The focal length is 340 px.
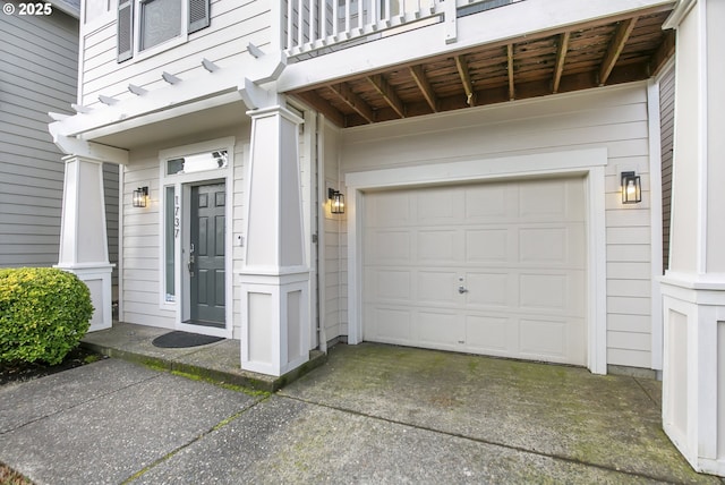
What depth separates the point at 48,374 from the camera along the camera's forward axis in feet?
10.8

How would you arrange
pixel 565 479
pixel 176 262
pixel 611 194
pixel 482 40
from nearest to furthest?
pixel 565 479, pixel 482 40, pixel 611 194, pixel 176 262

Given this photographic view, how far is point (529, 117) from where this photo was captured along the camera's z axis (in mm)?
3428

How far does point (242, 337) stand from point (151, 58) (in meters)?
3.85

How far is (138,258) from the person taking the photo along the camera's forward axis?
4816mm

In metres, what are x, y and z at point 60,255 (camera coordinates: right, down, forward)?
(-3.96, 0.17, 4.43)

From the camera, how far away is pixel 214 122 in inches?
159

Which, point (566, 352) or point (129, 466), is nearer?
point (129, 466)

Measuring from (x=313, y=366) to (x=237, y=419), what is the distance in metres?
1.00

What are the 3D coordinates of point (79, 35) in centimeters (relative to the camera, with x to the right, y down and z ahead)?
(-449, -329, 537)

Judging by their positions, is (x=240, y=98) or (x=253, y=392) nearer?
(x=253, y=392)

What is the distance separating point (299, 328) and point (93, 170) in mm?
3786

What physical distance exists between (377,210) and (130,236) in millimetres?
3645

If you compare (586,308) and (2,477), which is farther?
(586,308)

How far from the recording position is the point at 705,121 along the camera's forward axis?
189cm

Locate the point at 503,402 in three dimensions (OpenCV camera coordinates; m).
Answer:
(1.09, 1.24, 2.61)

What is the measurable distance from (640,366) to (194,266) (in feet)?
16.5

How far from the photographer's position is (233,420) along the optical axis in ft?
7.86

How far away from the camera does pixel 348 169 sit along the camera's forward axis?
4.18 meters

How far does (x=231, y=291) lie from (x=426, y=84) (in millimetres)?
3178

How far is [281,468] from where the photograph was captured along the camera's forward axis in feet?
6.23

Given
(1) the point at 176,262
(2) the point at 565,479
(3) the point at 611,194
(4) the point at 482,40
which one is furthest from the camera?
(1) the point at 176,262

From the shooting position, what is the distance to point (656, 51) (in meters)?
2.85
